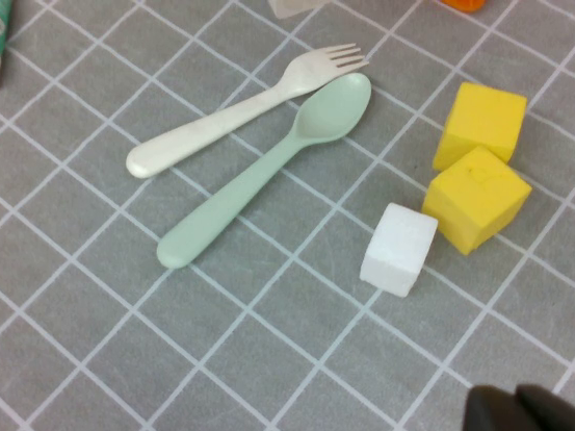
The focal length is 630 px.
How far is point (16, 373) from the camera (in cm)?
33.4
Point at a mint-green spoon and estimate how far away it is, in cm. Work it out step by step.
Position in the image: (329, 115)
Opposite edges: (158, 255), (368, 82)
Size in pixels = √((368 - 158)² + (255 - 82)²) = 272 px
True size ≈ 16.1 cm
Distance from the camera = focal length · true size / size in pixels = 630 · 16.1 / 272 = 37.3 cm
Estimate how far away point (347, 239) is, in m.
0.351
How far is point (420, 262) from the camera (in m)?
0.307
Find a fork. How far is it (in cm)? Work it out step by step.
Position in the image: (317, 67)
Opposite edges: (127, 167), (356, 48)
Size in pixels = √((356 - 127)² + (167 - 48)²) = 258 px
True size ≈ 16.1 cm
Distance from the camera = focal length · true size / size in pixels = 630 · 16.1 / 258 = 39.3 cm
